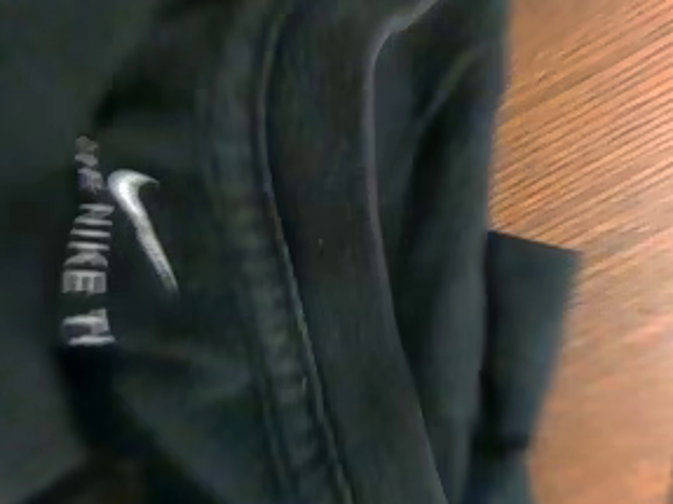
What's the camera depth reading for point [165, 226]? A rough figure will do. The z-distance from the camera to point [165, 226] is 17 cm.
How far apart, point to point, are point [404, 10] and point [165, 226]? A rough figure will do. The estimated distance from point [165, 226] to point [404, 10] is 7 cm.
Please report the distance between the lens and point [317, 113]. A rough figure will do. Seen from the camera, point [317, 113] lies at a depth of 16 cm.
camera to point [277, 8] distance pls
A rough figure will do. The distance from the camera to point [277, 8] is 16 cm.
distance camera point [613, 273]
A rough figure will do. Along the camera's viewing axis, point [613, 273] is 18 cm out.
